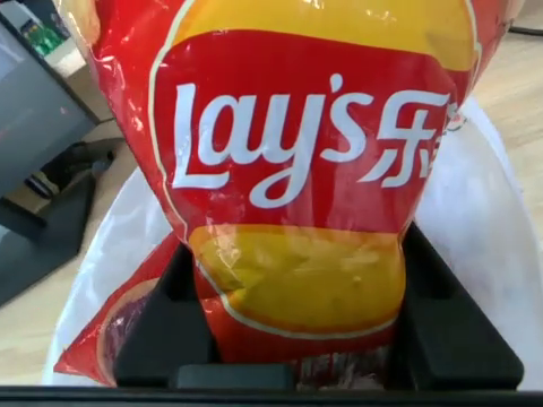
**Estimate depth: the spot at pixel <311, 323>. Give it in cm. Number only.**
7.1

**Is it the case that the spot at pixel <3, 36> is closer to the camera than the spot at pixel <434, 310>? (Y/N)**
N.

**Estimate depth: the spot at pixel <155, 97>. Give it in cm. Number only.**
6.5

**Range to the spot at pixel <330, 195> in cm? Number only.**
6.6

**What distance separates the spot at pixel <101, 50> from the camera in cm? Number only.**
6.8

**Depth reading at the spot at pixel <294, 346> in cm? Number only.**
7.3

